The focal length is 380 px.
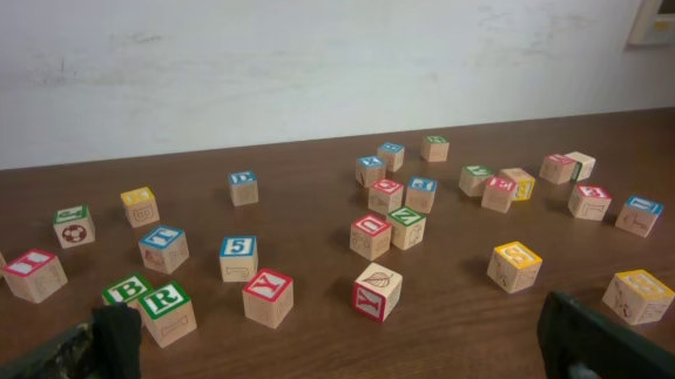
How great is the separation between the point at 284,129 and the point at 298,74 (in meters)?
0.09

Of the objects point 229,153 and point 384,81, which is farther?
point 384,81

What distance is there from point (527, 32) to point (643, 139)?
0.953 ft

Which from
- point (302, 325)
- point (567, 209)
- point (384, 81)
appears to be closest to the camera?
point (302, 325)

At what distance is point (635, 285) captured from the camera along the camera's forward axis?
0.32 meters

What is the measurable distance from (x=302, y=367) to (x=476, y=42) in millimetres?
602

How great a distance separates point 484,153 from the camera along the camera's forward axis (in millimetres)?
628

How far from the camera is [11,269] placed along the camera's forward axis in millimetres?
311

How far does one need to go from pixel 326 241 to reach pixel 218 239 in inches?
4.55

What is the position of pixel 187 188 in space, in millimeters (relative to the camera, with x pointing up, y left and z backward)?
(2, 199, -499)

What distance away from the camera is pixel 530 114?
30.42 inches

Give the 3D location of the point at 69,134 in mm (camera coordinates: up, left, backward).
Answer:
(79, 385, -534)

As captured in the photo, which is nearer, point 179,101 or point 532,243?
point 532,243

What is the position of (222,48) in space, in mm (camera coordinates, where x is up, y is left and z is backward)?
(202, 165, -541)

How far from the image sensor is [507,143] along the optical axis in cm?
66.6

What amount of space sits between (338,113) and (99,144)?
372 mm

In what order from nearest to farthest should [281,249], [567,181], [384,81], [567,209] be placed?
[281,249]
[567,209]
[567,181]
[384,81]

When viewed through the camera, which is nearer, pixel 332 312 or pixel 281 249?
pixel 332 312

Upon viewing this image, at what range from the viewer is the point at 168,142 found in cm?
58.3

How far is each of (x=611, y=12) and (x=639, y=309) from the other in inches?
25.17

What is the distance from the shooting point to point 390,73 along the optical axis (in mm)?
638

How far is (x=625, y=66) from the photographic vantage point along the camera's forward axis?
0.79m

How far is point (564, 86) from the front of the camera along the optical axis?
0.77 metres
